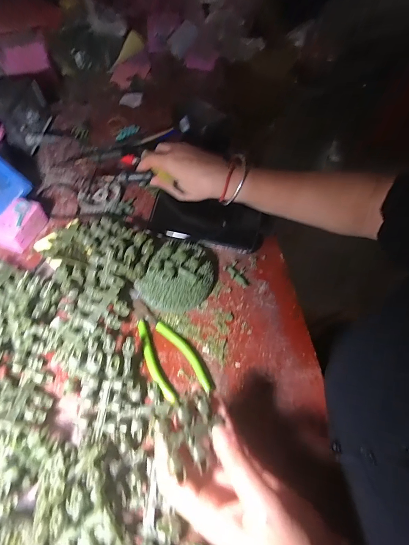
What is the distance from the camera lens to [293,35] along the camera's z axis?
7.189 feet

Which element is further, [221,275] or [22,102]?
[22,102]

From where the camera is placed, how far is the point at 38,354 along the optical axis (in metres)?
0.34

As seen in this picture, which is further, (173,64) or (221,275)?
(173,64)

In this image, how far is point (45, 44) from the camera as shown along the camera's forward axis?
0.62 meters

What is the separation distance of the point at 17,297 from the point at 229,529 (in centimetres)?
33.2

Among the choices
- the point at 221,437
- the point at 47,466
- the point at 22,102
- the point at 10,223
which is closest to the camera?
the point at 221,437

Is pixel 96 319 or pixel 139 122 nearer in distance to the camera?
pixel 96 319

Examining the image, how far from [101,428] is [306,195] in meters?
0.37

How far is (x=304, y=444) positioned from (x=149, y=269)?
257mm

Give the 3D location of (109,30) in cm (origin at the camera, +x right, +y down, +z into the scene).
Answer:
(-21.3, -53.4, 67.3)

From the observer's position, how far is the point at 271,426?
32.7 centimetres

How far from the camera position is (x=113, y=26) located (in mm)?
669

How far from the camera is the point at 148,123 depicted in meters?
0.62

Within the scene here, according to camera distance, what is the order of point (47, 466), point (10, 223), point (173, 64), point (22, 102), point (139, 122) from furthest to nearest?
point (173, 64) > point (139, 122) > point (22, 102) > point (10, 223) > point (47, 466)

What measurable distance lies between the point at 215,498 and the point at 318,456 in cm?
14.1

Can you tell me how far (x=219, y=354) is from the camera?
0.37 m

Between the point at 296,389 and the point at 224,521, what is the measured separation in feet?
0.57

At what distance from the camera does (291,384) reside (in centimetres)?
35.6

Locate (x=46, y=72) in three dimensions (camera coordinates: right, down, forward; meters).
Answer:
(-0.344, -0.431, 0.642)

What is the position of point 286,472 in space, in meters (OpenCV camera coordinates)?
(0.076, 0.190, 0.297)

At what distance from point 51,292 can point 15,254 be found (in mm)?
115

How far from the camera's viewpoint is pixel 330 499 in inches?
11.11
